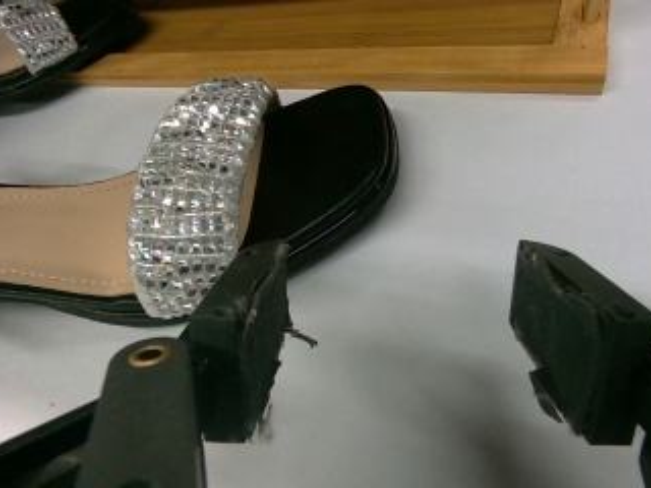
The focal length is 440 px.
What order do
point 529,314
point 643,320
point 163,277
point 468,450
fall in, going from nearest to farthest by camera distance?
point 643,320 → point 529,314 → point 468,450 → point 163,277

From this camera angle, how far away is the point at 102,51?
295 millimetres

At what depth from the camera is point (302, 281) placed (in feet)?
0.51

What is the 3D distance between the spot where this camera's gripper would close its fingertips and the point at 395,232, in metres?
0.05

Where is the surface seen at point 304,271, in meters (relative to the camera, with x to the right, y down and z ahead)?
(-0.007, 0.010, 0.158)

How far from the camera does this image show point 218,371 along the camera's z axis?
0.228ft

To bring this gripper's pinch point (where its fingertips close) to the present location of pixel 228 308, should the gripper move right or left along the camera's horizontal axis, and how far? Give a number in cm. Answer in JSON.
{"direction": "left", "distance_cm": 3.3}

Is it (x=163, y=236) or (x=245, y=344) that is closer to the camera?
(x=245, y=344)

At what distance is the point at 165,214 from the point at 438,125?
11.4 cm

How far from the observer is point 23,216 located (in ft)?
0.56

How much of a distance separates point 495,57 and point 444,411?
145 millimetres

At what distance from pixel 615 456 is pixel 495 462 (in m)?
0.03

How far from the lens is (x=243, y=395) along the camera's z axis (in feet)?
0.23

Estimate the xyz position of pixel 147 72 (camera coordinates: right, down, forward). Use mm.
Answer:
(-103, -100, 265)

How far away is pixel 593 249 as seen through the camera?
0.13 meters

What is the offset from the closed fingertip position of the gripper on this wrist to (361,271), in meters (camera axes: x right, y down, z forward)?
(-0.006, 0.003, 0.040)

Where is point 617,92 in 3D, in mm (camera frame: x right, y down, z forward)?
(114, -59, 163)

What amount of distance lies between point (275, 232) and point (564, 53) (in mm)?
135

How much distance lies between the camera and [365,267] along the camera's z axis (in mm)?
151

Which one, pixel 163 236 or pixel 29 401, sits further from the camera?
pixel 29 401

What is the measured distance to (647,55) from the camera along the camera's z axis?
0.17 meters

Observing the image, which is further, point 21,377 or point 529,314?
point 21,377

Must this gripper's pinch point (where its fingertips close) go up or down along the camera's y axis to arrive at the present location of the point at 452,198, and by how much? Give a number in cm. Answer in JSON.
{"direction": "up", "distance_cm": 2.3}

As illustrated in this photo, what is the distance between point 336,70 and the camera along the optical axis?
0.21m

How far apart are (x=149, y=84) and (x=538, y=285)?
0.835 feet

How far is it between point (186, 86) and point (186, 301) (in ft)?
0.54

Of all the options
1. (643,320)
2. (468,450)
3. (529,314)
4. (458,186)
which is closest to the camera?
(643,320)
